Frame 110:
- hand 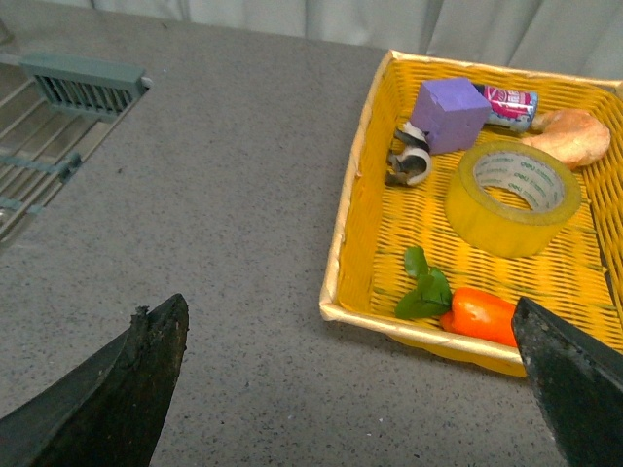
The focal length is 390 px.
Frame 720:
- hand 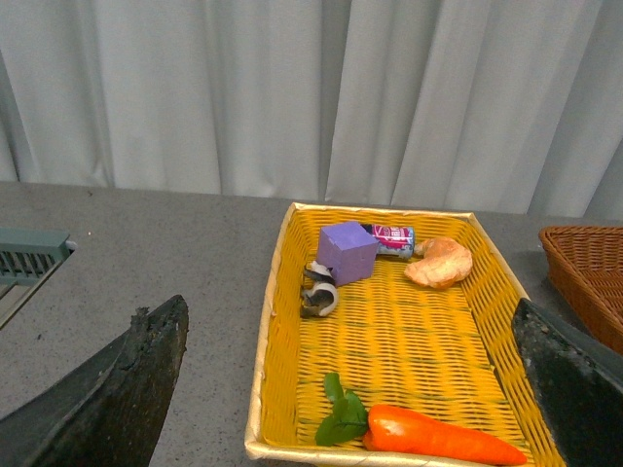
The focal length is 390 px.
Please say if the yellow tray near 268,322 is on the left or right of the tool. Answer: left
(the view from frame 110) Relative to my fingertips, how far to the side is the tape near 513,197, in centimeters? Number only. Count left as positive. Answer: -21.0
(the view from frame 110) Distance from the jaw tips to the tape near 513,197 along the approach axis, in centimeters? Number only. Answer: 30.5
